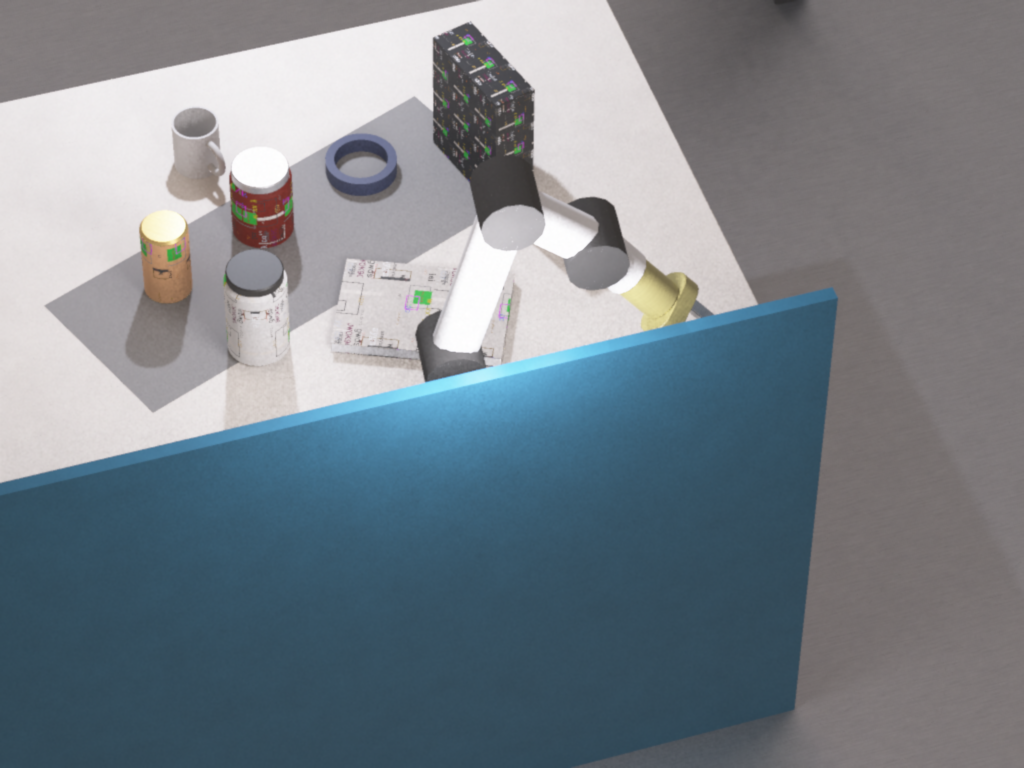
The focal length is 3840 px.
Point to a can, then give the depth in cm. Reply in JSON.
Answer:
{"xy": [165, 256], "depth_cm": 515.6}

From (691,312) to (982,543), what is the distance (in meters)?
0.999

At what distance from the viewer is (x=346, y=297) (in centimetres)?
521.6

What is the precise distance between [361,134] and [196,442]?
812mm

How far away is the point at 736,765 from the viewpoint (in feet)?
18.078

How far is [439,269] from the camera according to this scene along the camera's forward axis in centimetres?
525.2

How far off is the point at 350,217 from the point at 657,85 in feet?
4.023

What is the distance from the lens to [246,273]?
5.064 meters

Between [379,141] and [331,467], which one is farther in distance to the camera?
[379,141]

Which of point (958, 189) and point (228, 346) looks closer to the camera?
point (228, 346)

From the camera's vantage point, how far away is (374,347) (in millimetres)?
5159

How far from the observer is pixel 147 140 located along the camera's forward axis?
214.21 inches

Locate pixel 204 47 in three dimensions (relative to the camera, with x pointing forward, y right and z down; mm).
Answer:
(6496, -521, -570)

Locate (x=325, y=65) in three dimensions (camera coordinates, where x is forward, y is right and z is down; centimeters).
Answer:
(554.6, -27.0, -46.0)

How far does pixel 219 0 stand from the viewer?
21.567 ft

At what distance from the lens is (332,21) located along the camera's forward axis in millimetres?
6541

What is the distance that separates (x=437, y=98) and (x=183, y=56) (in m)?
1.215

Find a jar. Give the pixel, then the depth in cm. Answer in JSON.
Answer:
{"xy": [261, 198], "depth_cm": 522.2}

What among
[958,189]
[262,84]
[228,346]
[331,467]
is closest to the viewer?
[331,467]
